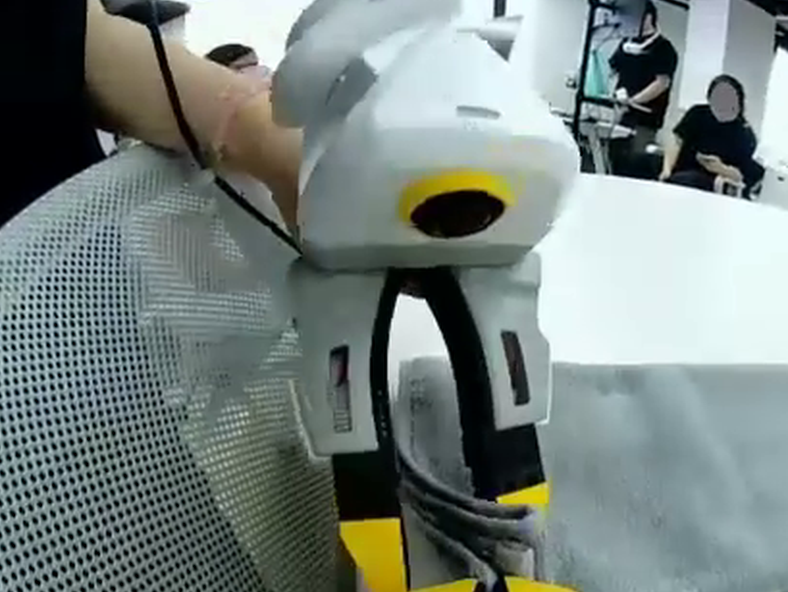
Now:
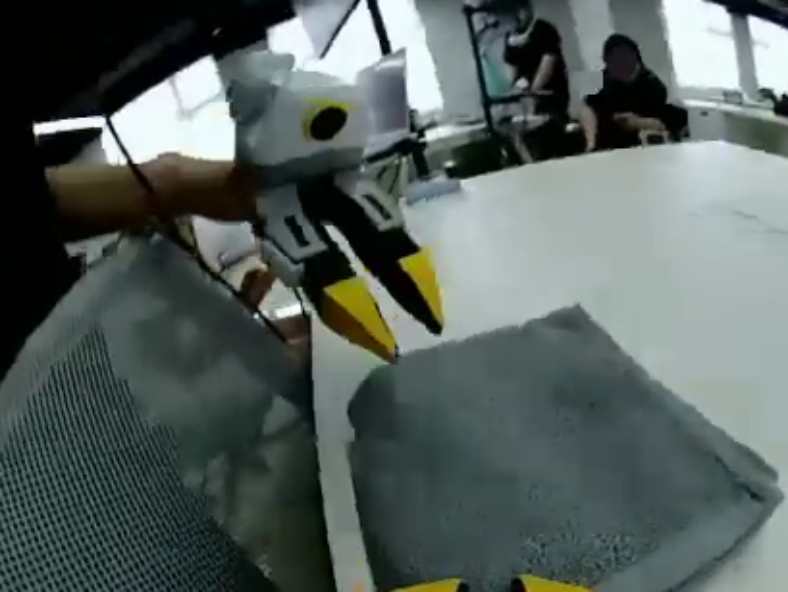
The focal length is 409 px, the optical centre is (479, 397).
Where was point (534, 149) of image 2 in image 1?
[608, 159]
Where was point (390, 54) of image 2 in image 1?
[502, 17]
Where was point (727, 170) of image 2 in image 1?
out of view
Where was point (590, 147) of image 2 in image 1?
[664, 176]
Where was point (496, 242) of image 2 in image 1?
[577, 248]
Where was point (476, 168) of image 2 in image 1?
hidden
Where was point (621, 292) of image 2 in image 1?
[700, 352]
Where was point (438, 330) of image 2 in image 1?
moved
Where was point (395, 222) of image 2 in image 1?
moved
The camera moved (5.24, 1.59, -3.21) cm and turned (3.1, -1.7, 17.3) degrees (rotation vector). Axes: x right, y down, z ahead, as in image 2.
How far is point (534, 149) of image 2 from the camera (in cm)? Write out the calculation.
Match in image 1: (608, 159)
Lens distortion: too large to triangulate
Depth ~ 209.2 cm
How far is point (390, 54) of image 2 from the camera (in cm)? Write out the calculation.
Match in image 1: (502, 17)
Lens distortion: too large to triangulate
Depth ~ 67.8 cm
